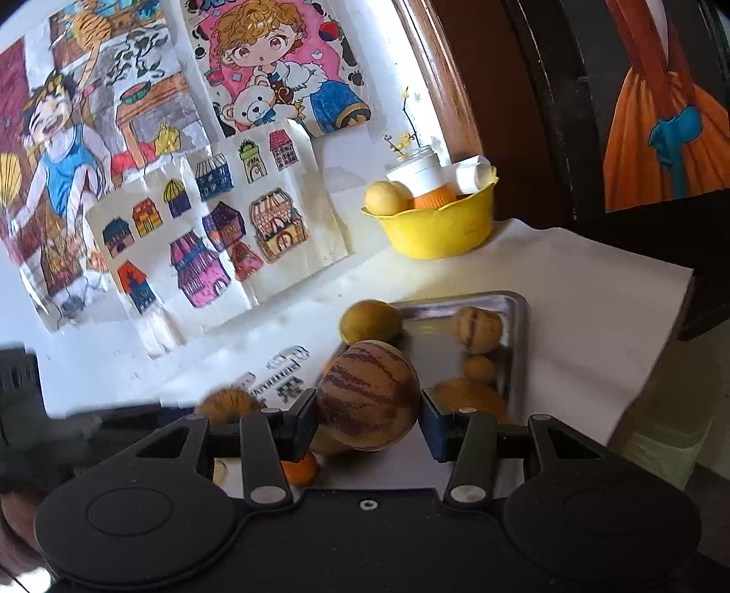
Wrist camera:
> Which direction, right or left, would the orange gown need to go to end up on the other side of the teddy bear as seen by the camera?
left
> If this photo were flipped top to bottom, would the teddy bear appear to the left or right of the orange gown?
left
